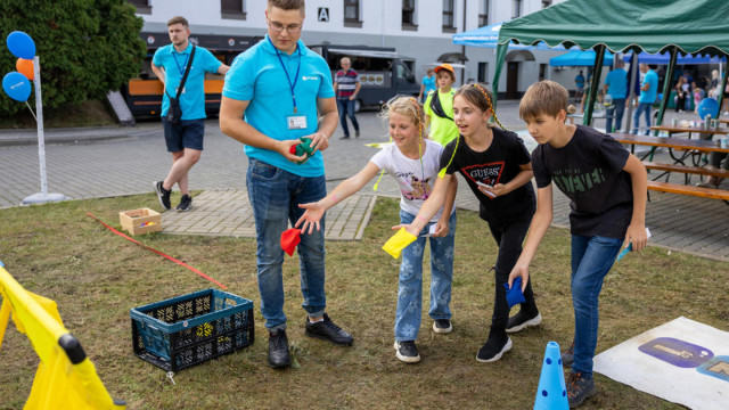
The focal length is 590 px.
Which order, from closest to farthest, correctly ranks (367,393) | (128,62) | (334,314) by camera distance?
1. (367,393)
2. (334,314)
3. (128,62)

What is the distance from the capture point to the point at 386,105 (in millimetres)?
3635

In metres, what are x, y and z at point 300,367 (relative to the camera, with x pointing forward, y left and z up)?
(3.41, 0.37, -0.94)

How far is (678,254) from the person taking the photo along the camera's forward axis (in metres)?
5.51

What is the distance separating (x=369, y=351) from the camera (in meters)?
3.62

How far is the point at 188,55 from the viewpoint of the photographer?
663 centimetres

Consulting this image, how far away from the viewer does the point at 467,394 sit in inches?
122

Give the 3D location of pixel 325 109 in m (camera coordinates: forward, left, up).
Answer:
(3.58, 0.24, 0.58)

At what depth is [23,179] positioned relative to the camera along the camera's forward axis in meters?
9.47

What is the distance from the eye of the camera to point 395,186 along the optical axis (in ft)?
28.8

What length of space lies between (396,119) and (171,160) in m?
9.56

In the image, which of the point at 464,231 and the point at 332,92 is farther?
the point at 464,231

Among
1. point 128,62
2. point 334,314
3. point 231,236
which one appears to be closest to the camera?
point 334,314

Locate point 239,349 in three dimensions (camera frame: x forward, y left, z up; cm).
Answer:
(358, 76, -88)

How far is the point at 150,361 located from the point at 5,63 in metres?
14.6

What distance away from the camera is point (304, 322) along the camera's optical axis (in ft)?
13.2

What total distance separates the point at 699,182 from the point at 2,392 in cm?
974

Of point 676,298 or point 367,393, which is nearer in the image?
point 367,393

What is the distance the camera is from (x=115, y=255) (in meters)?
5.39

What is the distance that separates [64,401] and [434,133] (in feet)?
19.0

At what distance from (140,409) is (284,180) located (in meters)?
1.37

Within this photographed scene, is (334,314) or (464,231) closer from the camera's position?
(334,314)

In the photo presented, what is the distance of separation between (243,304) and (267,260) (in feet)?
1.18
